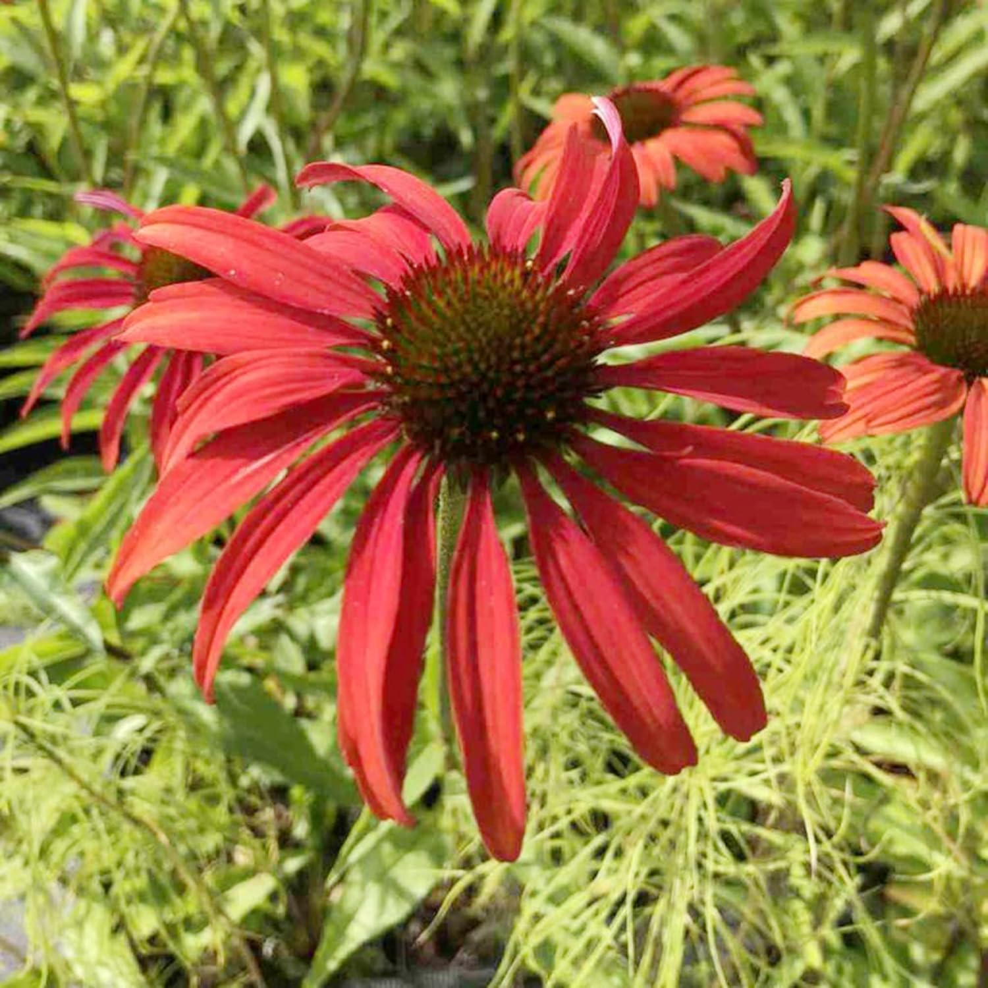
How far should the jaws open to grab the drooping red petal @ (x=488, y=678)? 0.3 inches
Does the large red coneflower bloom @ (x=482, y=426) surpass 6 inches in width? no
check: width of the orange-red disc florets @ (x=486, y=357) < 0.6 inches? no
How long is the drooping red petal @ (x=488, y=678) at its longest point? 1.8 inches
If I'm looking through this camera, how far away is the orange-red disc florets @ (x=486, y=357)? 8.2 inches
